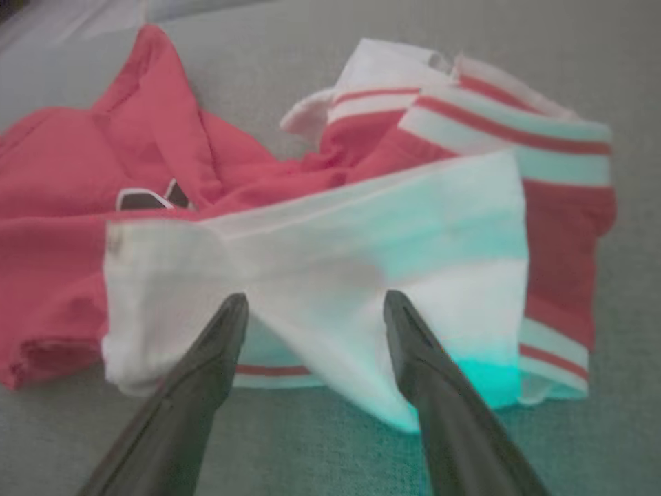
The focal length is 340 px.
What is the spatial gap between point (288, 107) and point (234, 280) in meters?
0.14

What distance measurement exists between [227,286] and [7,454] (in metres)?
0.15

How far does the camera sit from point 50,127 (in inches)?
8.52

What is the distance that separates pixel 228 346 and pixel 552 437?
114mm

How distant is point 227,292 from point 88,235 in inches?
3.82

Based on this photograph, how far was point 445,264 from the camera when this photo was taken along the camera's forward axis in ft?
0.35

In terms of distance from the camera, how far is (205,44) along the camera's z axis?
0.29 m

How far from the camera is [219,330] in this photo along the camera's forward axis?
0.09m

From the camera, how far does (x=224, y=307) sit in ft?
0.31

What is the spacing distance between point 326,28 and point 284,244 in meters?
0.23

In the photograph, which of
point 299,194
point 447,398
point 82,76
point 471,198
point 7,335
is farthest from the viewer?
point 82,76

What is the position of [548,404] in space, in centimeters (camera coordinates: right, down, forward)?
(7.7, 5.5, 11.9)

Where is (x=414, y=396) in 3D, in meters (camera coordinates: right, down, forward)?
(0.020, 0.035, 0.078)

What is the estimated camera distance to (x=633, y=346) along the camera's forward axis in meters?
0.12

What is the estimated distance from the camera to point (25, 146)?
21.4cm

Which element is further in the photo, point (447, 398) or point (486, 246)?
point (486, 246)

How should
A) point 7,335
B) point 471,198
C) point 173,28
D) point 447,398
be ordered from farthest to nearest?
point 173,28 → point 7,335 → point 471,198 → point 447,398

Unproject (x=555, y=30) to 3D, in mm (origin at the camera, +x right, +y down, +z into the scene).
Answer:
(145, -140, 232)

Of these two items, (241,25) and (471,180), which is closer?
(471,180)

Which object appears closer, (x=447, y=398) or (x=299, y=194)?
(x=447, y=398)

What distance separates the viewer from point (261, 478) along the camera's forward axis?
12.0 centimetres

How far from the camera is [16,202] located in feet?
0.62

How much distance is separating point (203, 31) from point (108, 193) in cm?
22.1
